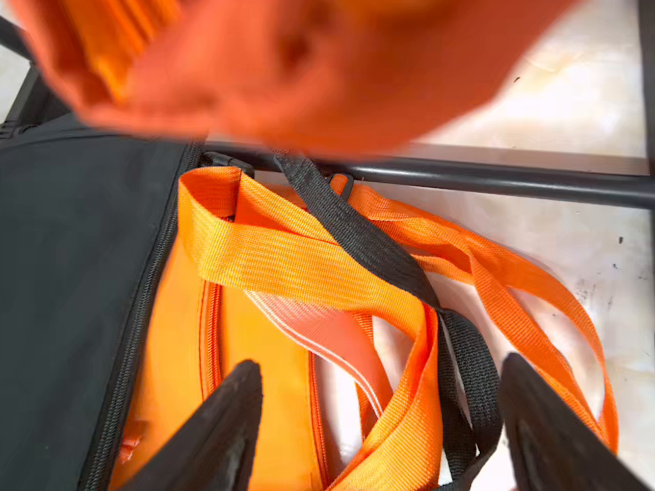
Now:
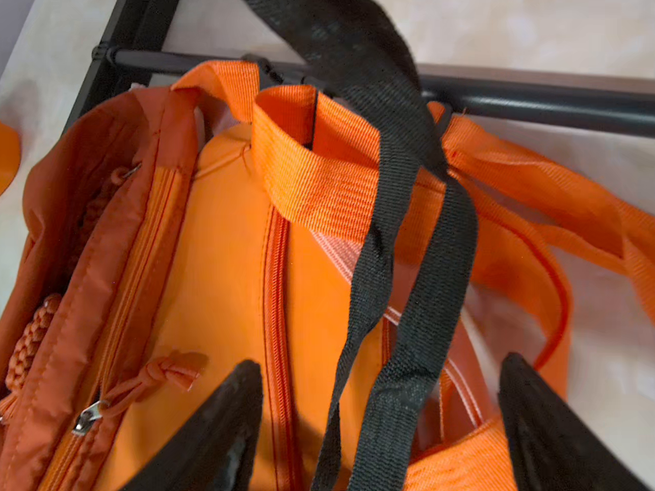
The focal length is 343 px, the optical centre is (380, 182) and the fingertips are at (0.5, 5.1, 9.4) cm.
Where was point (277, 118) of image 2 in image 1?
[201, 196]
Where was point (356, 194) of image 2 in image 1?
[264, 252]
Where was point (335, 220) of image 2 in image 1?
[246, 275]
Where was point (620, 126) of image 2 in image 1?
[470, 187]
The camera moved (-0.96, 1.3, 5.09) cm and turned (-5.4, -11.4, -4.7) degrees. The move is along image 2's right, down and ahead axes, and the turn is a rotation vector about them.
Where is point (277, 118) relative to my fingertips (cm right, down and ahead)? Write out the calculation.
Match in image 1: (201, 196)
Lens distortion: small, but non-square pixels can throw off triangulation
Estimated depth ≈ 19.3 cm
Right of the camera ≈ -5.8 cm
Down from the camera ≈ -3.4 cm
Offset = (right, down, depth) − fingertips = (-5.8, -3.4, 19.3) − (0.5, 5.1, 9.4) = (-6.3, -8.5, 9.9) cm
Is that point where the fingertips would close? no
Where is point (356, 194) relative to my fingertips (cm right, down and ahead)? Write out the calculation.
Match in image 1: (264, 252)
Lens distortion: small, but non-square pixels can throw off triangulation
Estimated depth ≈ 17.1 cm
Right of the camera = (x − centre x) × depth ÷ focal length = (356 − 380) × 17.1 ÷ 343 = -1.2 cm
Down from the camera = (y − centre y) × depth ÷ focal length = (194 − 182) × 17.1 ÷ 343 = 0.6 cm
Offset = (right, down, depth) − fingertips = (-1.2, 0.6, 17.1) − (0.5, 5.1, 9.4) = (-1.7, -4.5, 7.7) cm
Is that point where the fingertips would close? no
